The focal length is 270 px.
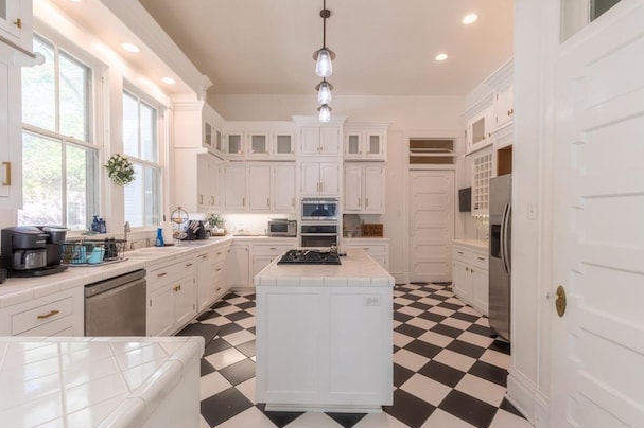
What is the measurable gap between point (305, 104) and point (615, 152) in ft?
14.8

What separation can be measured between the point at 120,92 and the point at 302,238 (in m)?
3.00

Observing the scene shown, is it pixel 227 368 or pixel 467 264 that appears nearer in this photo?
pixel 227 368

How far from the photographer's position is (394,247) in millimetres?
5075

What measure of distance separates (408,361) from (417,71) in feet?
13.1

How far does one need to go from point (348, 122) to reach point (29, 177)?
13.2 feet

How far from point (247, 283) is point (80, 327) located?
110 inches

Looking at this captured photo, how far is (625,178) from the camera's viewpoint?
109 centimetres

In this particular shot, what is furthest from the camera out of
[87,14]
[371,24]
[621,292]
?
[371,24]

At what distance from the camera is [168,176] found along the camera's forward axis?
3733mm

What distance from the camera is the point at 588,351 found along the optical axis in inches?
49.4

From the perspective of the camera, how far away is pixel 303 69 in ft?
13.3

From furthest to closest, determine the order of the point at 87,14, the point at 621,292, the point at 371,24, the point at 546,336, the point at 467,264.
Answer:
the point at 467,264 > the point at 371,24 > the point at 87,14 > the point at 546,336 > the point at 621,292

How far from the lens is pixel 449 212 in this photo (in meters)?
5.06

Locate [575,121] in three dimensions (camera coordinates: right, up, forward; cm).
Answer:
(126, 46, 135)

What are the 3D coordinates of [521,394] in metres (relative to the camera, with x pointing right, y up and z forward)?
(1.33, -1.21, 1.79)

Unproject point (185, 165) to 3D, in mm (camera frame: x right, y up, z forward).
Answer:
(-1990, 697, 3891)

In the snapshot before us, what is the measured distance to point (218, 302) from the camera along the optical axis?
3.92m

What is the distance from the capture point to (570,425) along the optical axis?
1.33 metres

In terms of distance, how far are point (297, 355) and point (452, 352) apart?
1.67m

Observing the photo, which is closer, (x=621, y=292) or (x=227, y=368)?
(x=621, y=292)

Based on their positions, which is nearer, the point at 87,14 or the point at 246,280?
the point at 87,14

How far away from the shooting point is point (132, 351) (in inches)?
27.0
